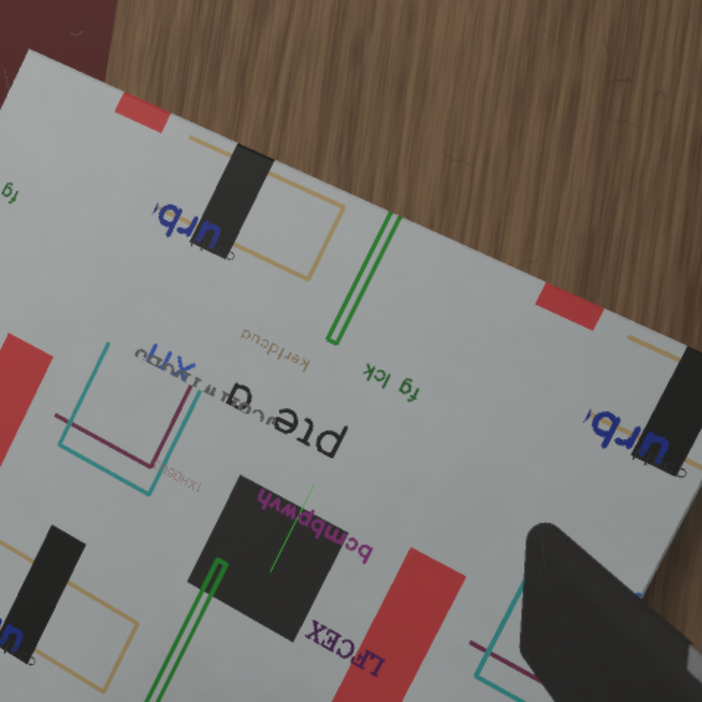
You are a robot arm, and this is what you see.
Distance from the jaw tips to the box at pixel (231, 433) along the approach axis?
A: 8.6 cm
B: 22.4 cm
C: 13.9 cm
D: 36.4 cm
A: 8.6 cm
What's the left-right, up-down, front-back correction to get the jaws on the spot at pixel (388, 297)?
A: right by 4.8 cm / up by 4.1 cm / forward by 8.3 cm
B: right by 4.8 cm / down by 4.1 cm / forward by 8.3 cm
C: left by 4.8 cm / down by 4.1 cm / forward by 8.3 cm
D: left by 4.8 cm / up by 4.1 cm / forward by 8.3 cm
A: right by 4.8 cm / up by 4.1 cm / forward by 8.3 cm
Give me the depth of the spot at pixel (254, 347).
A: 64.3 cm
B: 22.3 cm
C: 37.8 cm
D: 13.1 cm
B: 22.3 cm
